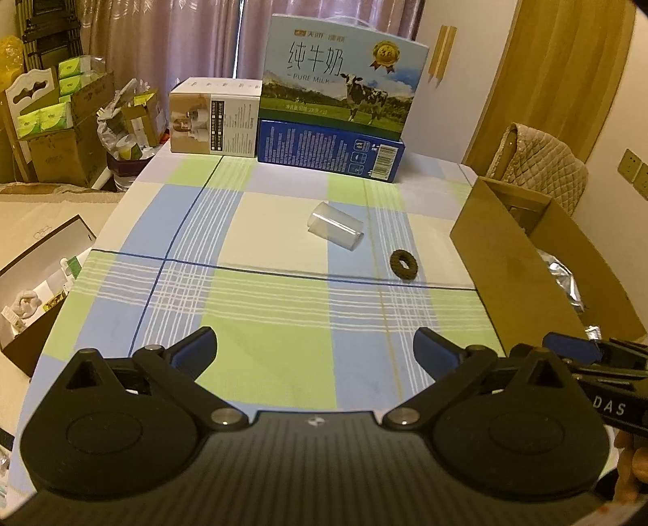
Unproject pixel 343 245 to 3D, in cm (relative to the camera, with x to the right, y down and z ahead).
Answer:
(3.4, -2.0, 43.2)

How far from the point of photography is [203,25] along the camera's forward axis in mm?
1004

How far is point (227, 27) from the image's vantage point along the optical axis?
40.17 inches

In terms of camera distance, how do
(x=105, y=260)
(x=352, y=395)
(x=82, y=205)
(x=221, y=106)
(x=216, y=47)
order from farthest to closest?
(x=216, y=47), (x=82, y=205), (x=221, y=106), (x=105, y=260), (x=352, y=395)

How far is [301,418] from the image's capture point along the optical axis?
6.0 centimetres

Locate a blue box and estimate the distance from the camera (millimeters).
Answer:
(330, 150), 540 millimeters

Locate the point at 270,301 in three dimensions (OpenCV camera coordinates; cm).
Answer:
(-5.7, 4.9, 34.9)

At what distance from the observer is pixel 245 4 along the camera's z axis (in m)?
0.953

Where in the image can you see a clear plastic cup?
(334, 230)

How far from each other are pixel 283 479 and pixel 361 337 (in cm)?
30.3

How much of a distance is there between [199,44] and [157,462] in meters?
1.553

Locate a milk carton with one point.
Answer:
(340, 81)

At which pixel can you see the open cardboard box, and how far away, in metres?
(502, 259), 0.362 metres

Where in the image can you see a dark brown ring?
[403,265]

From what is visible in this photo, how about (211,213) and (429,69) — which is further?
(429,69)

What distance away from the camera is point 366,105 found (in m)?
0.480

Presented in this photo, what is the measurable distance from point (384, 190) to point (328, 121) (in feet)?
0.555

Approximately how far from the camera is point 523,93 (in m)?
0.588

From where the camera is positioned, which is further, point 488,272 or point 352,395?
point 488,272

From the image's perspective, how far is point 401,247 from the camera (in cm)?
45.9

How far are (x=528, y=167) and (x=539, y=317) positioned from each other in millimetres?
616

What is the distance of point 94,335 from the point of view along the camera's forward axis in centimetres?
26.4

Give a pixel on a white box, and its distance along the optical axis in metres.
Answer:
[215,117], 0.486 metres
